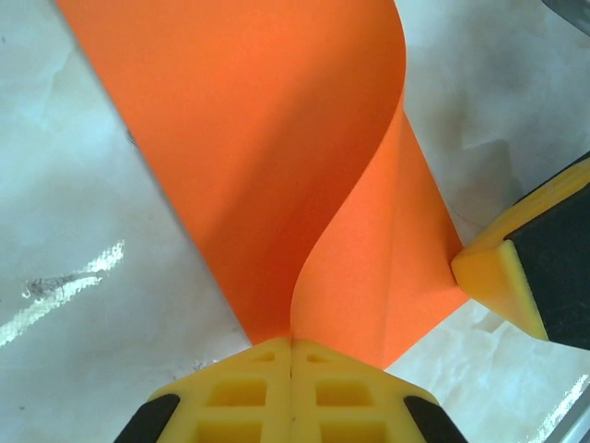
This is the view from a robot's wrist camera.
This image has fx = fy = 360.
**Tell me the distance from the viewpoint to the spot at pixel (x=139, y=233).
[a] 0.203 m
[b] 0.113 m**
b

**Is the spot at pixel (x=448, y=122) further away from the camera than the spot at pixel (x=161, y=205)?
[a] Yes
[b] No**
a

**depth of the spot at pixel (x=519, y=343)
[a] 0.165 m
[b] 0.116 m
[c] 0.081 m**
a

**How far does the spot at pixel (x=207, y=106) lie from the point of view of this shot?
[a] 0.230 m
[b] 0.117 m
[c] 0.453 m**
b

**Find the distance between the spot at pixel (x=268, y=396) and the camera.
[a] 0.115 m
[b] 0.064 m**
b

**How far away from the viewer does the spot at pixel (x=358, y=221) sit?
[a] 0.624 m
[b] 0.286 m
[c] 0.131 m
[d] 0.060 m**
c

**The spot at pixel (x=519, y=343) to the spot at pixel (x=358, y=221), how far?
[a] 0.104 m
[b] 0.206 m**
a

